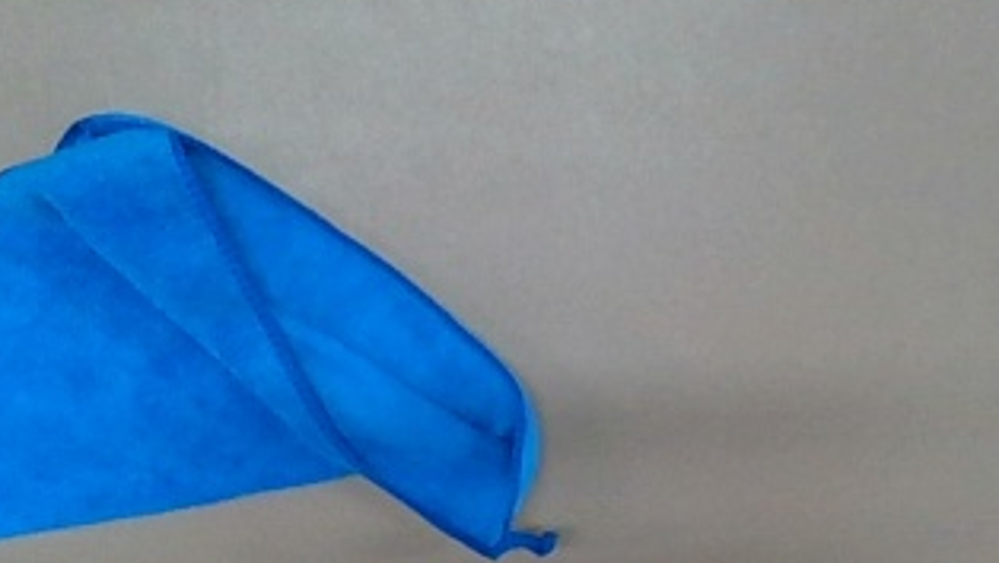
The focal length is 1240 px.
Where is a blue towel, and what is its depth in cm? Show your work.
Position in the image: (135, 332)
Edge pixels: (148, 515), (150, 123)
Apparent span = sqrt((150 - 148)^2 + (515 - 123)^2) = 392 px
Actual span: about 17.2 cm
Distance from the camera = focal length * actual span / apparent span = 1240 * 17.2 / 392 = 54.4 cm
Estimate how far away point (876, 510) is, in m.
0.556
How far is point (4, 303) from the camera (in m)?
0.538
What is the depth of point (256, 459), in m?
0.549
